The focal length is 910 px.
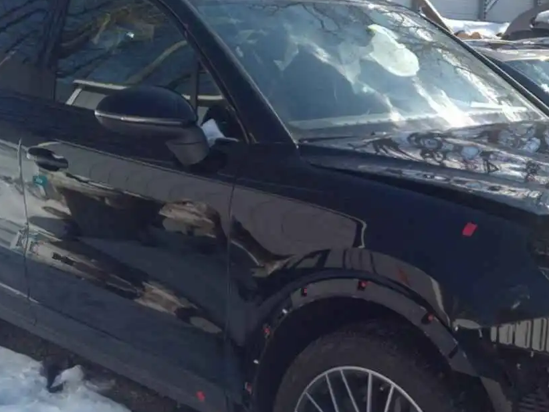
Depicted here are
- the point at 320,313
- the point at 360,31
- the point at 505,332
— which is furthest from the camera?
the point at 360,31

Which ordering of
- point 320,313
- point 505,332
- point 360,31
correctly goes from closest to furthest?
point 505,332 → point 320,313 → point 360,31

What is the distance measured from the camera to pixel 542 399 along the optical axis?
2.39 metres

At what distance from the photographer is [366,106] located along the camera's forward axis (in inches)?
130

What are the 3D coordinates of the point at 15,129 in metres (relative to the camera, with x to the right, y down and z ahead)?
(-1.05, -0.31, 3.86)

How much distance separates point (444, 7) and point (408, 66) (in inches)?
855

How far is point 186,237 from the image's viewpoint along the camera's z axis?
3111 millimetres

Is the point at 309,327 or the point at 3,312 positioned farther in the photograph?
the point at 3,312

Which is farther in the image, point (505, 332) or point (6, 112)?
point (6, 112)

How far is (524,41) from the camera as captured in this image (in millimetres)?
8163

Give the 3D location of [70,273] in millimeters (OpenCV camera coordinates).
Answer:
(-787, 264, 3623)

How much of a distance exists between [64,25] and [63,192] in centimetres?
75

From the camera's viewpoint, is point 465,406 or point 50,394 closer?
point 465,406

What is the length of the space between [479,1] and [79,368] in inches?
912

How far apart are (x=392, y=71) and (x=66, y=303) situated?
1581 mm

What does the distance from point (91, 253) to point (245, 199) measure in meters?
0.86

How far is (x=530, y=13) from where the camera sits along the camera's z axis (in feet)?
40.2

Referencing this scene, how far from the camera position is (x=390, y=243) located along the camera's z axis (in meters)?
2.53

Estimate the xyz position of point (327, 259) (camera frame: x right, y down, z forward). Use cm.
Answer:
(16, 16, 268)

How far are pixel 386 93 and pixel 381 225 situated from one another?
0.98 metres

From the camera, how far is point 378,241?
2.56 meters

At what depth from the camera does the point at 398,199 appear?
2599 millimetres

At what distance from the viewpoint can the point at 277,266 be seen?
283 centimetres
